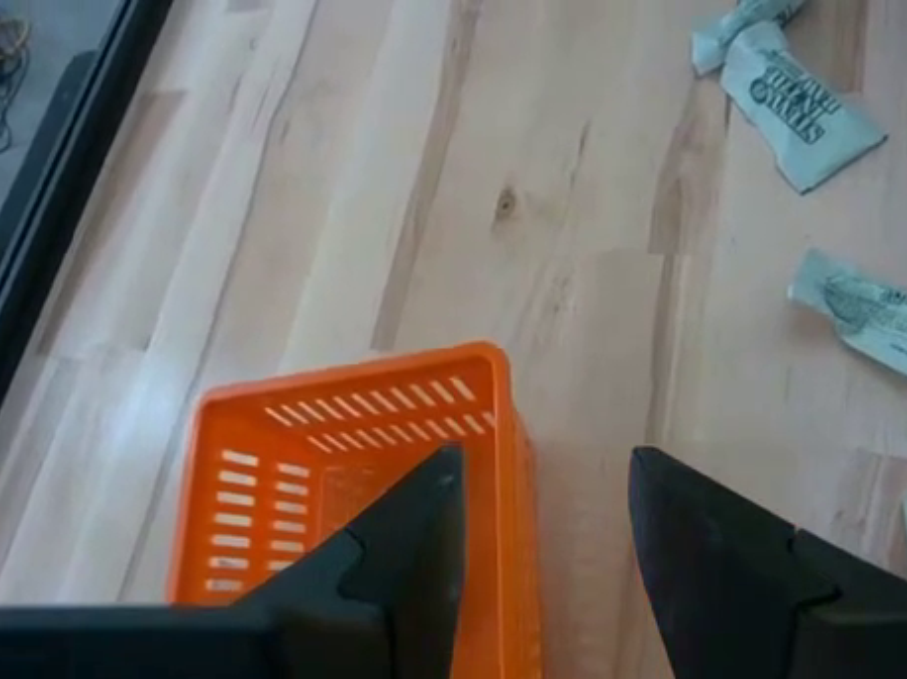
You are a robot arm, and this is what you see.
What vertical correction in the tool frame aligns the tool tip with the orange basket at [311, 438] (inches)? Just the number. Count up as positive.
-2.0
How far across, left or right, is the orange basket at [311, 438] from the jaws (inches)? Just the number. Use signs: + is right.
-3.0
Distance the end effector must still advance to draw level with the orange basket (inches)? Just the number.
4.5
